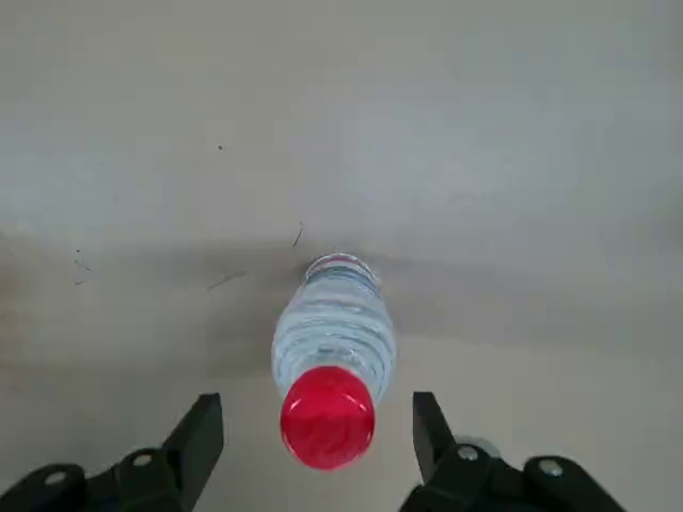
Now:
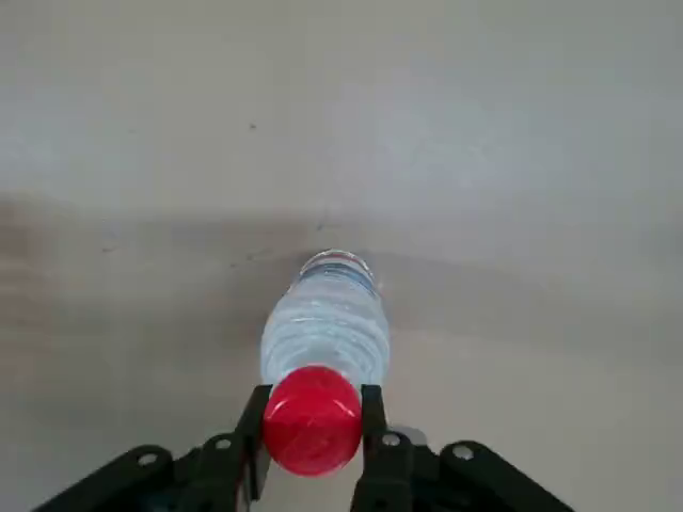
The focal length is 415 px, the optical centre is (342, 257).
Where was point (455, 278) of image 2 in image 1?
[441, 288]
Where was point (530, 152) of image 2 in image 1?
[508, 153]
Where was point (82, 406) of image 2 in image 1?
[64, 446]
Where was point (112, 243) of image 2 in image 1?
[88, 274]
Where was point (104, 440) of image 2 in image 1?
hidden
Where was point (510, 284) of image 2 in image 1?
[499, 290]
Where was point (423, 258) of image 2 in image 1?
[406, 269]
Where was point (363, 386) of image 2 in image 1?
on the gripper
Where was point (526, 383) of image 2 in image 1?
[524, 392]
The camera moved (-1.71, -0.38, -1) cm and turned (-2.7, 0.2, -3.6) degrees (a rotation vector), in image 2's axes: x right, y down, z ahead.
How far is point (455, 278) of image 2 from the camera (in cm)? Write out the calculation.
Same point in image 1: (441, 288)
Lens distortion: small
Corrected for the turn = (441, 288) rotated by (2.7, -0.2, 3.6) degrees = (438, 274)
Shift in x = 438 - 455 = -17 px
Pixels from centre = 438 - 342 = 96 px
Depth = (focal length × move right - pixels from centre × move ahead) / shift = (415 × (-1.71) - 96 × (-1)) / (-17) = (-709.65 - (-96)) / (-17) = -613.65 / (-17) = 36.1 cm
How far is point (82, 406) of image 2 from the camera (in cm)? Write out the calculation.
Same point in image 1: (64, 446)
Lens distortion: small
Corrected for the turn = (64, 446) rotated by (2.7, -0.2, 3.6) degrees = (57, 406)
Shift in x = 57 - 82 = -25 px
Pixels from centre = 57 - 342 = -285 px
Depth = (focal length × move right - pixels from centre × move ahead) / shift = (415 × (-1.71) - (-285) × (-1)) / (-25) = (-709.65 - 285) / (-25) = -994.65 / (-25) = 39.8 cm
